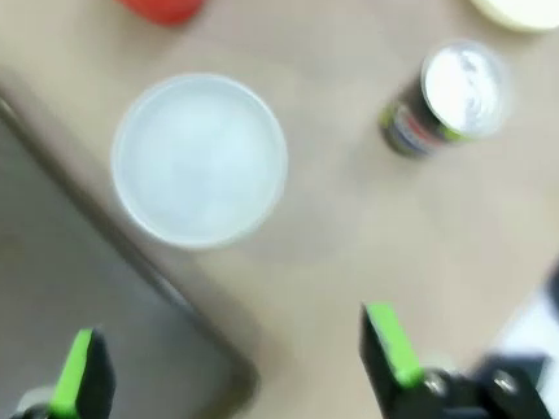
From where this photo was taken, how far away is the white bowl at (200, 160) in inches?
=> 13.7 in
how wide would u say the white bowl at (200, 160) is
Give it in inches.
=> 4.5 in
